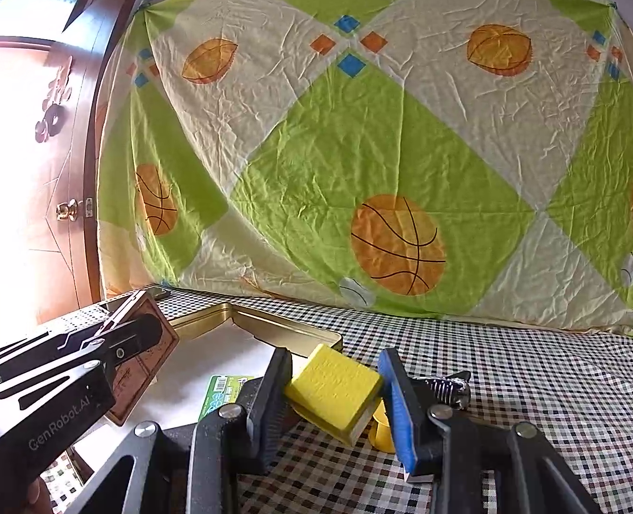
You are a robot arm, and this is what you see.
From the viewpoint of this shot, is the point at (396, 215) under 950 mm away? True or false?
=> true
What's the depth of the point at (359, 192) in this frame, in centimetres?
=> 44.8
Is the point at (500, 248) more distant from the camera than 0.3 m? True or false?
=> true
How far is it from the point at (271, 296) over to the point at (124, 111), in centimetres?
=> 61.6
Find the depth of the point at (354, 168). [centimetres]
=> 44.2
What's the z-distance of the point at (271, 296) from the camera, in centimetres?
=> 56.1
